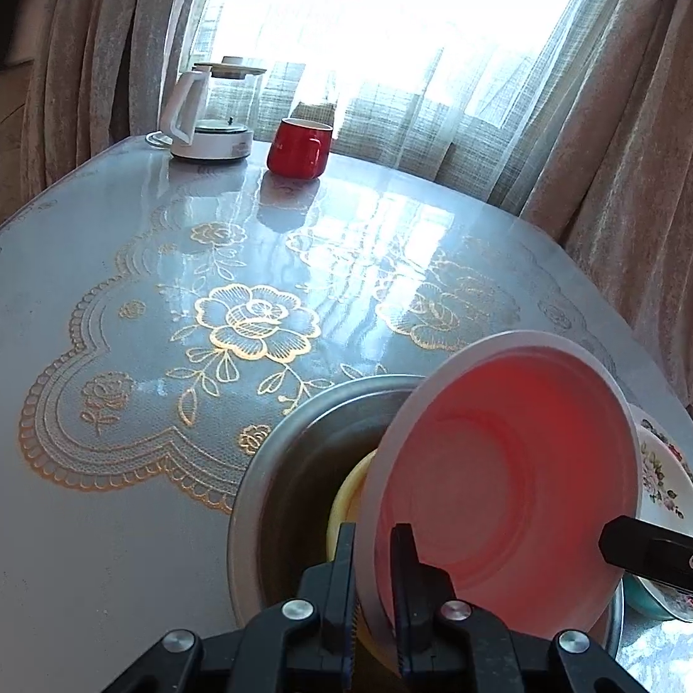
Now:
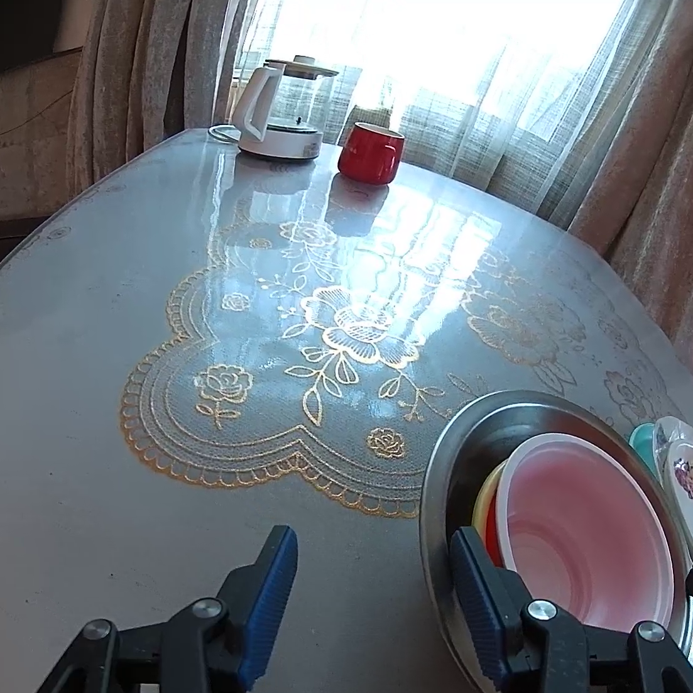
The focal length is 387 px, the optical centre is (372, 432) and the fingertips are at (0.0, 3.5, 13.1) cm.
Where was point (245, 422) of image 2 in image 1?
[122, 426]
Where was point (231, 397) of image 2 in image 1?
[113, 403]
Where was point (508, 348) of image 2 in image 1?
[420, 334]
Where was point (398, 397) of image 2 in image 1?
[278, 392]
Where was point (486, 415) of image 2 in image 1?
[334, 403]
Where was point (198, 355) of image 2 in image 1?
[89, 364]
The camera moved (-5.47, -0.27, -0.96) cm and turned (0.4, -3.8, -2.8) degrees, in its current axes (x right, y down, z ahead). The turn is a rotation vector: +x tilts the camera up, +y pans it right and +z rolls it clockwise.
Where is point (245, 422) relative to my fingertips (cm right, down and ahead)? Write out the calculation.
Same point in image 1: (122, 426)
Lens distortion: too large to triangulate
Depth by eye ≈ 19.2 cm
Right of the camera ≈ -6.5 cm
Down from the camera ≈ -0.5 cm
From the fingertips = (right, down, depth) - fingertips = (-6.5, -0.5, 19.2) - (0.0, 3.5, 13.1) = (-6.5, -4.0, 6.1) cm
Between the fingers? no
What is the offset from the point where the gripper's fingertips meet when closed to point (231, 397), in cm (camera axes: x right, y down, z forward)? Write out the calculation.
Same point in image 1: (113, 403)
Lens distortion: too large to triangulate
Depth by eye ≈ 19.8 cm
Right of the camera ≈ -7.6 cm
Down from the camera ≈ -1.9 cm
From the fingertips = (right, down, depth) - fingertips = (-7.6, -1.9, 19.8) - (0.0, 3.5, 13.1) = (-7.6, -5.4, 6.7) cm
Between the fingers? no
